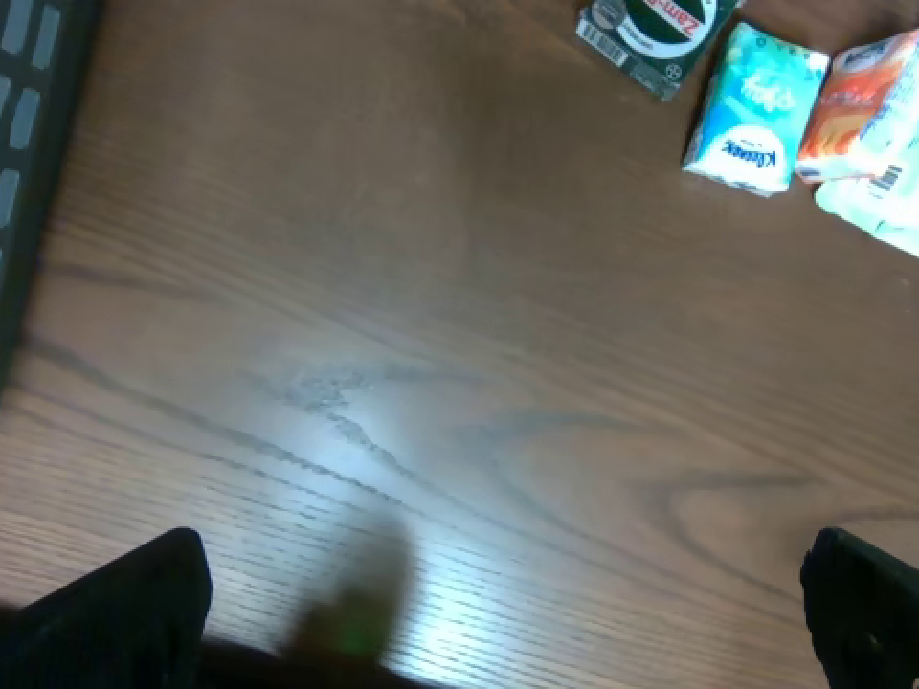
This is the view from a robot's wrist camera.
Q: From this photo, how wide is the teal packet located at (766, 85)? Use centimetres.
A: That'd be about 5.2 centimetres.
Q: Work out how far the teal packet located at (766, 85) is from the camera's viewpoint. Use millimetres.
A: 317 millimetres, roughly.
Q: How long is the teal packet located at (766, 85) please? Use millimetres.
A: Roughly 75 millimetres at its longest.
